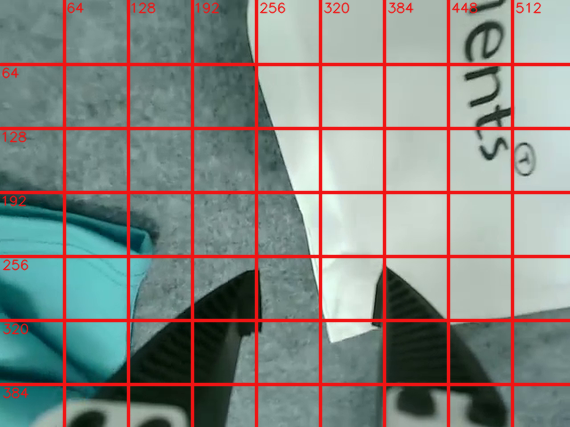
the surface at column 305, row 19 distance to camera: 4.2 in
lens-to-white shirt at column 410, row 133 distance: 5.0 in
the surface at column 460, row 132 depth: 5.1 in
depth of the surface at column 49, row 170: 5.1 in
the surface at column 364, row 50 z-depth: 4.4 in
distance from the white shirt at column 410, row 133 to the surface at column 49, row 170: 4.5 in
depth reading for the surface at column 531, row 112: 4.9 in
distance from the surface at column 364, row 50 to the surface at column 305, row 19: 0.7 in
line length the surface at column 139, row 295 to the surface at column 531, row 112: 6.0 in
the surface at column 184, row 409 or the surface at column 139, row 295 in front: the surface at column 184, row 409
